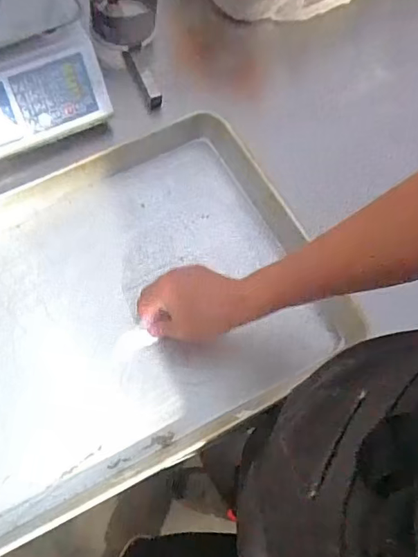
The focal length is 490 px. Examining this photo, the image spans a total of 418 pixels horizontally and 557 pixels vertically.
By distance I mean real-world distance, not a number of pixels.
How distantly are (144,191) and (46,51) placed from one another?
228 millimetres

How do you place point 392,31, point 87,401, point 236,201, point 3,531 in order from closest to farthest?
point 3,531 < point 87,401 < point 236,201 < point 392,31

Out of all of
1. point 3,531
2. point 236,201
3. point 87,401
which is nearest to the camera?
point 3,531

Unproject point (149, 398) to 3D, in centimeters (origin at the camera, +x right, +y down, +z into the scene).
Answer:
(-7.9, 15.5, 60.5)

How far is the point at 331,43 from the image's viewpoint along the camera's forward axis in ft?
2.884

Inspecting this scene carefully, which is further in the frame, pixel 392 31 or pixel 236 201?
pixel 392 31

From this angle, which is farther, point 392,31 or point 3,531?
point 392,31

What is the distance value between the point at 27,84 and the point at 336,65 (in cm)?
49.3

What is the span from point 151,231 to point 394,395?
1.278 ft

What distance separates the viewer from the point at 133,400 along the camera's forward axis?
1.975ft

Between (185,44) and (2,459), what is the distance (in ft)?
2.242

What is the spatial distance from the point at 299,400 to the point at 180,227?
298mm

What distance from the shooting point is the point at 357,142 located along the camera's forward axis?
0.822m

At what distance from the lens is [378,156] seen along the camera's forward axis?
80.9cm

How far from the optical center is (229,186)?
737mm

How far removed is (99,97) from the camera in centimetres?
71.0

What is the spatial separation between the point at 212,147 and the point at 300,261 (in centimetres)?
28.3

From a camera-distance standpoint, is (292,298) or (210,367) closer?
(292,298)

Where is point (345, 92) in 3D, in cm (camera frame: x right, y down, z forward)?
(20.1, -28.5, 85.5)

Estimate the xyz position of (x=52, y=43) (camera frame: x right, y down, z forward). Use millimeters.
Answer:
(-218, -316, 671)

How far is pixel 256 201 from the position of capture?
2.403 ft

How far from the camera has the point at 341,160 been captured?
80.7cm

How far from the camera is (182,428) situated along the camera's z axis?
0.586 m
